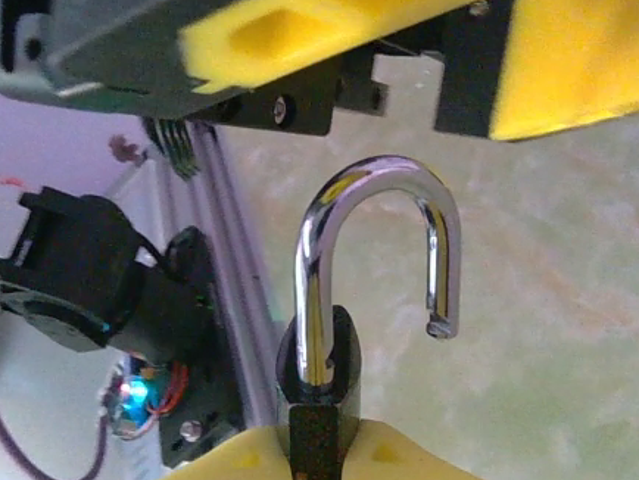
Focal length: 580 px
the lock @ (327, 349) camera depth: 8.0 centimeters
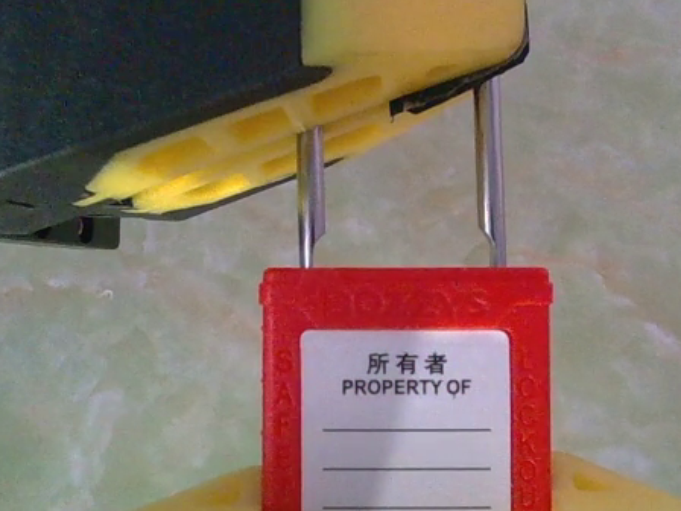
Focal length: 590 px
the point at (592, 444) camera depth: 22.9 centimeters
